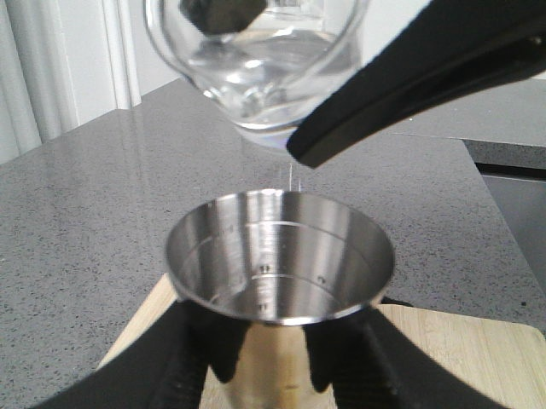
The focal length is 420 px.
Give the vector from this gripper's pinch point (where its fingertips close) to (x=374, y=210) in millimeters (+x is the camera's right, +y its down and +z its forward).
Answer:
(115, -7, 362)

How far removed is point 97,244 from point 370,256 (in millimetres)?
365

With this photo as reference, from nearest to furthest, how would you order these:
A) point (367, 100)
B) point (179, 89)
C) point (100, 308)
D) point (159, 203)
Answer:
point (367, 100) → point (100, 308) → point (159, 203) → point (179, 89)

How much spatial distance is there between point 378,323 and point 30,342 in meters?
0.290

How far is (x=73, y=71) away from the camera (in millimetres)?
689

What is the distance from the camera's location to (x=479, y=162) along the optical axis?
2.397 ft

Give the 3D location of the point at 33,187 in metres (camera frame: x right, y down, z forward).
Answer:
(-0.284, 0.000, 0.503)

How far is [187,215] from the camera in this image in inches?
3.76

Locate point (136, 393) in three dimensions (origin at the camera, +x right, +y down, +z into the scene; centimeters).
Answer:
(-2.1, 3.1, 6.4)

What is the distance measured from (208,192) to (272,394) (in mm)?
432

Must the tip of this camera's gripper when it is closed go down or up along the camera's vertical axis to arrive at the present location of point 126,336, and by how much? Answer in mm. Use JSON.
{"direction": "down", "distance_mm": 64}

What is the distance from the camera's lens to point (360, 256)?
0.316 ft

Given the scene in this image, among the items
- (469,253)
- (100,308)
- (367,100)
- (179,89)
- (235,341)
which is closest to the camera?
(235,341)

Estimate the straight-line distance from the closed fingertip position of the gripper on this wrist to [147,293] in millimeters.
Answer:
252

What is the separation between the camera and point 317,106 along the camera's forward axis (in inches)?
3.99

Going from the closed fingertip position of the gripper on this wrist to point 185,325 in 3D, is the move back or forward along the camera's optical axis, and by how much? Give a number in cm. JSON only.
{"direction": "back", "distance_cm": 3.0}

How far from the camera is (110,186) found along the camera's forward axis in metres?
0.514

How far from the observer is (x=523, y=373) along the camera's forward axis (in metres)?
0.259

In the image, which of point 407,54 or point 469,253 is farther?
point 469,253

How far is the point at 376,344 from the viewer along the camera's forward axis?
8.1 centimetres

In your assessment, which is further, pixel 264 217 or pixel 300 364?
pixel 264 217

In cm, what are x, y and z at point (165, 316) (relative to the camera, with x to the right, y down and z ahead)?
(-2.3, 2.7, 8.9)

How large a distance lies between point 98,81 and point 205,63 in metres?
0.745

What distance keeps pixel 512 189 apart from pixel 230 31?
76.8 cm

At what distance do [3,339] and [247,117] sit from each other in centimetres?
29.9

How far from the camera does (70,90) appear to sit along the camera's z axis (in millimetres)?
687

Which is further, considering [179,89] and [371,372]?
[179,89]
